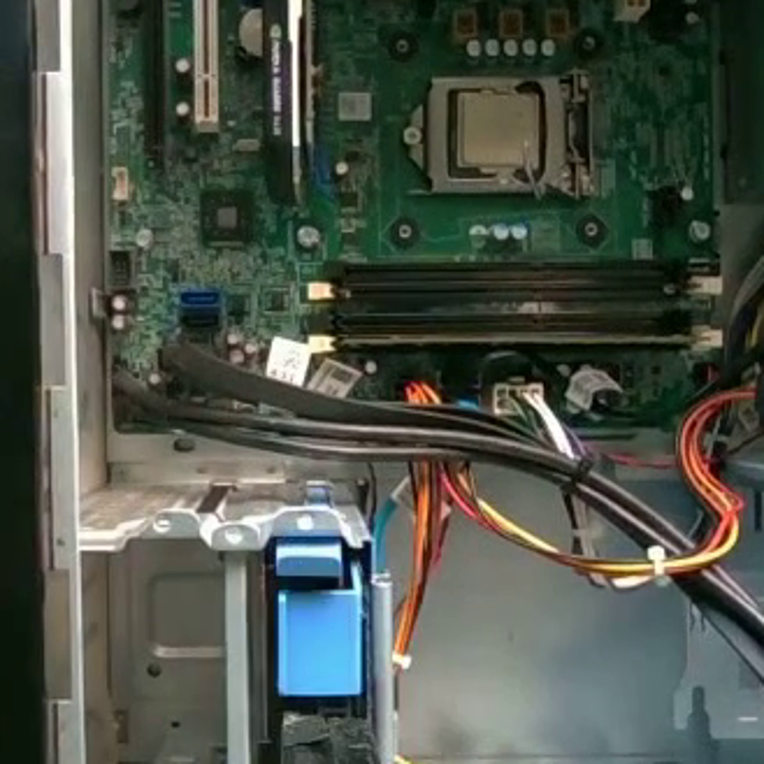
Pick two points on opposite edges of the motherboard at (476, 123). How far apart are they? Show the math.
Actual size: about 24.3 cm
Edge pixels: (108, 127), (711, 121)
Size in pixels = sqrt((711 - 108)^2 + (127 - 121)^2) = 603 px
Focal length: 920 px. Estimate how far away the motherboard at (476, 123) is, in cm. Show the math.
Depth = focal length * actual size / size in pixels = 920 * 24.3 / 603 = 37.1 cm
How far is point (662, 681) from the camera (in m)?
0.388
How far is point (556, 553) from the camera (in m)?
0.296
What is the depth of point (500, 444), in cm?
30.5
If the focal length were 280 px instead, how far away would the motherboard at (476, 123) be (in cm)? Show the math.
Depth = focal length * actual size / size in pixels = 280 * 24.3 / 603 = 11.3 cm
